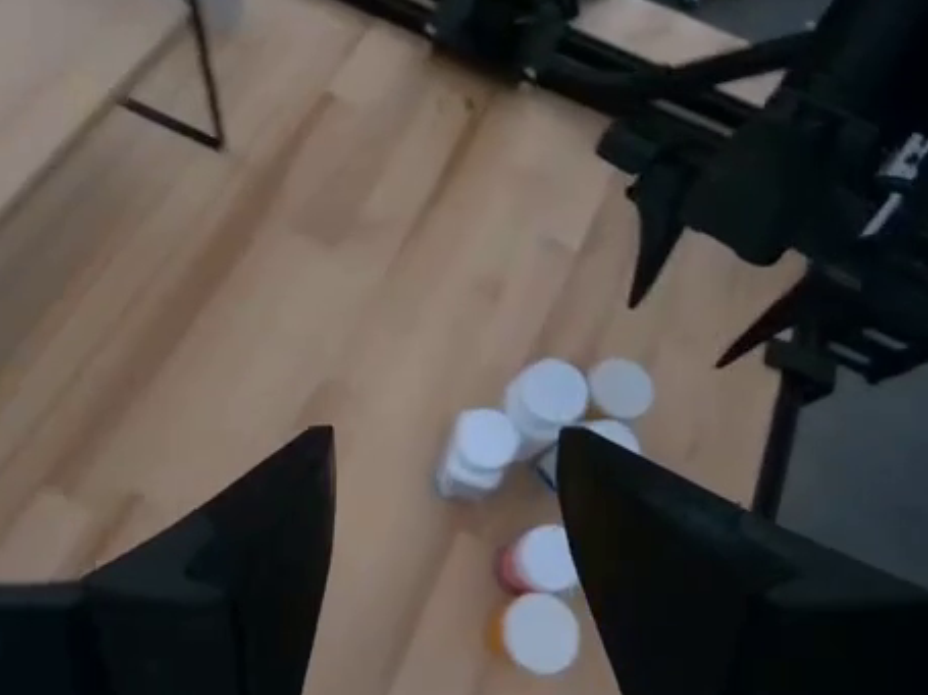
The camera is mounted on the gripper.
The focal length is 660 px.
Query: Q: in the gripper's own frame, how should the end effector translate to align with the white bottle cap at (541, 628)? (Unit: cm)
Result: right: 7.7 centimetres, down: 23.7 centimetres
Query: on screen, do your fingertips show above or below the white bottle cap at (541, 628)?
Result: above
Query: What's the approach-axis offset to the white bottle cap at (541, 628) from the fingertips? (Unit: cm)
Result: 21.5 centimetres
